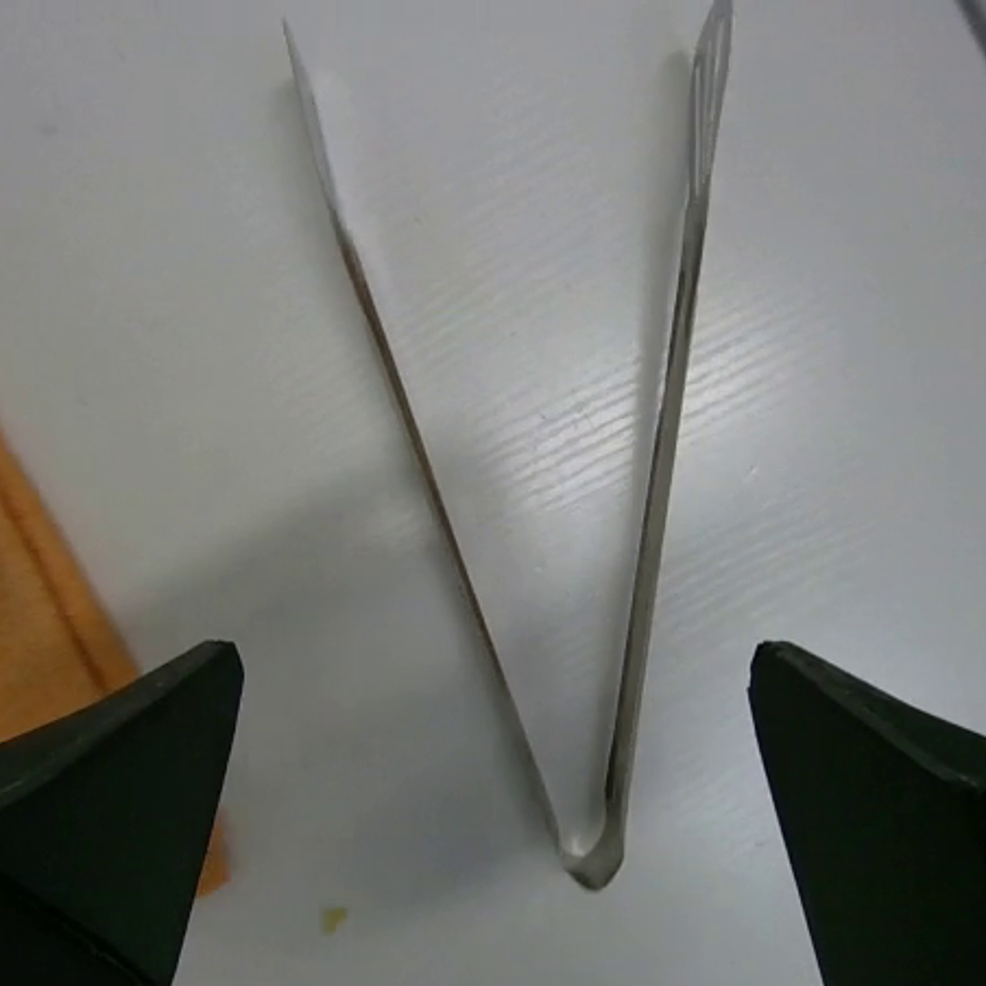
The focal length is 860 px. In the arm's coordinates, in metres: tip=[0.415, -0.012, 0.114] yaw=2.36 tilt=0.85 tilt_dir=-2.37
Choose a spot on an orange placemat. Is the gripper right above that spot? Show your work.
Orange placemat: at (9, 644)
Where the gripper would land: (489, 597)
Error right in the image ≈ -0.149 m
Error up in the image ≈ -0.012 m
Image right, in the arm's axes = (cos(yaw), sin(yaw)) = (cos(2.36), sin(2.36)) = (-0.710, 0.704)
Image up, in the arm's axes = (-sin(yaw), cos(yaw)) = (-0.704, -0.710)
Move = error right * image right + error up * image up = -0.149 * (-0.710, 0.704) + (-0.012) * (-0.704, -0.710) = (0.114, -0.096) m
Target = tip + move = (0.415, -0.012) + (0.114, -0.096) = (0.529, -0.108) m
Length of the move = sqrt(0.114^2 + (-0.096)^2) = 0.149 m
Lined up (within 0.02 m)? 0.149 >= 0.02, so no
